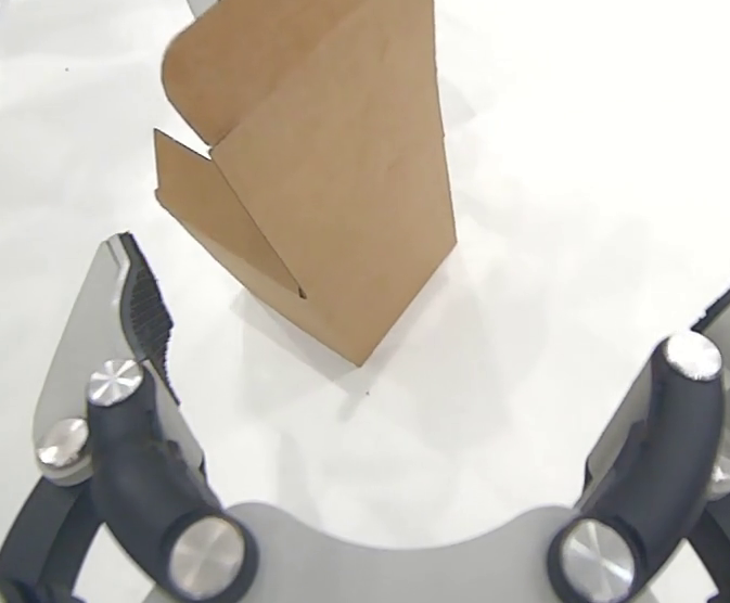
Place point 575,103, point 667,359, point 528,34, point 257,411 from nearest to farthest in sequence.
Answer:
point 667,359 < point 257,411 < point 575,103 < point 528,34

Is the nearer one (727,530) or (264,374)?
(727,530)

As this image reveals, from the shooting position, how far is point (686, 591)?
19.0cm

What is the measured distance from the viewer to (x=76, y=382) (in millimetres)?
94

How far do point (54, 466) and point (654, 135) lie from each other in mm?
298

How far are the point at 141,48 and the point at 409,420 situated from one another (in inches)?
13.82

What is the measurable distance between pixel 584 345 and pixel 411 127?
5.08 inches

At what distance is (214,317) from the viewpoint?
11.11 inches

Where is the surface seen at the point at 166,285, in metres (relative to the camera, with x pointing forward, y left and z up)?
(0.298, 0.110, 0.009)

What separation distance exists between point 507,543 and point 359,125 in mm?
125

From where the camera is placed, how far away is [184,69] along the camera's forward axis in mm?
108

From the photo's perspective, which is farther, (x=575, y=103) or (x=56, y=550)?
(x=575, y=103)

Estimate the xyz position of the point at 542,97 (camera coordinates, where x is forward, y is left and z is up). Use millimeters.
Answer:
(294, -105, 122)

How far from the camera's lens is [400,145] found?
17.9 centimetres

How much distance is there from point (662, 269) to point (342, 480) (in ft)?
0.574

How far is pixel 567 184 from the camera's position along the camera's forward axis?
0.267 metres

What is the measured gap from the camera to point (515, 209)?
0.268 m

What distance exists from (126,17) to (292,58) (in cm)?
38.8

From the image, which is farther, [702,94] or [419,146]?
[702,94]

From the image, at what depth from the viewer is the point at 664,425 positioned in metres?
0.070

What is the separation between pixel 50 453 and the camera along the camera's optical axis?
8.6 centimetres

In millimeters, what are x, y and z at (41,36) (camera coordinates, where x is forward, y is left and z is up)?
(429, 280, 223)

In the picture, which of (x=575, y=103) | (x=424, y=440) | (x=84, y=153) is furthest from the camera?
(x=84, y=153)
